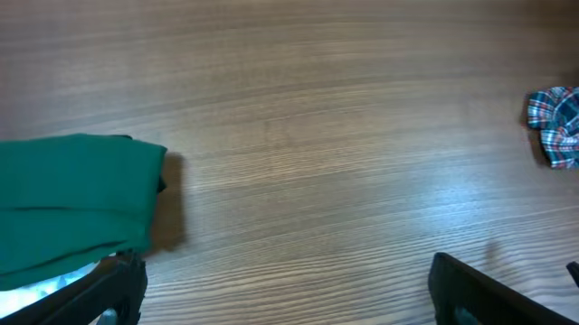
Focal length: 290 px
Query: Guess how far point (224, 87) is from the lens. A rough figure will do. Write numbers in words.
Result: Four hundred eighty-five millimetres.
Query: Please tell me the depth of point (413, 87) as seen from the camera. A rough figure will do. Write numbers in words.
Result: Five hundred thirty-seven millimetres.
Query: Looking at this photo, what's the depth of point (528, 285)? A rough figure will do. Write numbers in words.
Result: Four hundred sixty-eight millimetres.
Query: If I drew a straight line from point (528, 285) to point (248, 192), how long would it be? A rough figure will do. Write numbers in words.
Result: Four hundred seventy-four millimetres.
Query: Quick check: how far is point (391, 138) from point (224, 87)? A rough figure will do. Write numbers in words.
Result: Two hundred ninety-four millimetres.
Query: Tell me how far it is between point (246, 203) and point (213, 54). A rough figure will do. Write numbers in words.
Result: Two hundred sixty-one millimetres.
